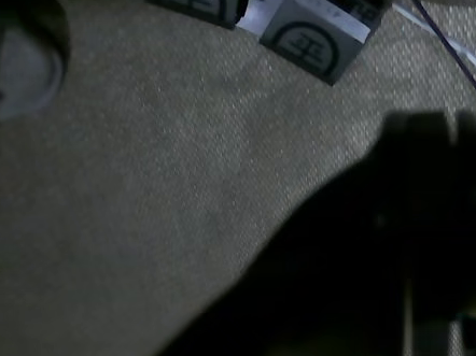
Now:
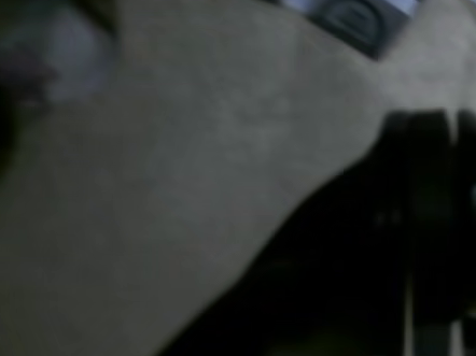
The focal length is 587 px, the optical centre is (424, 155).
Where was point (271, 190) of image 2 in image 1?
[228, 206]
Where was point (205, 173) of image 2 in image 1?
[160, 189]
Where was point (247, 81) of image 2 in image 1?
[202, 101]
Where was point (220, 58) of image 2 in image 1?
[174, 79]
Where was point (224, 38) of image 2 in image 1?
[178, 59]
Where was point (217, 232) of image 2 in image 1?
[174, 246]
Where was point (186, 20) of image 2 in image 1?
[139, 41]
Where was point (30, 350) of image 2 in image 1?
out of view
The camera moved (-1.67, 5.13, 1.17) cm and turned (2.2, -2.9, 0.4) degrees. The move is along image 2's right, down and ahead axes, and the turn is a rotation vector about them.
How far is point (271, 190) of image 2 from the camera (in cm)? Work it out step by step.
Same point in image 1: (228, 206)
Lens distortion: small
Corrected for the turn = (228, 206) rotated by (-2.2, 2.9, -0.4) degrees = (260, 229)
Shift in y = 229 − 190 = 39 px
Pixels from centre = 229 − 155 = 74 px
Depth = (focal length × move down − pixels from centre × move ahead) / shift = (587 × 5.13 − 74 × 1.17) / 39 = (3011.31 − 86.58) / 39 = 2924.73 / 39 = 75.0 cm
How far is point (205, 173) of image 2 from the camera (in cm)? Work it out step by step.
Same point in image 1: (160, 189)
Lens distortion: small
Corrected for the turn = (160, 189) rotated by (-2.2, 2.9, -0.4) degrees = (195, 212)
Shift in y = 212 − 173 = 39 px
Pixels from centre = 212 − 155 = 57 px
Depth = (focal length × move down − pixels from centre × move ahead) / shift = (587 × 5.13 − 57 × 1.17) / 39 = (3011.31 − 66.69) / 39 = 2944.62 / 39 = 75.5 cm
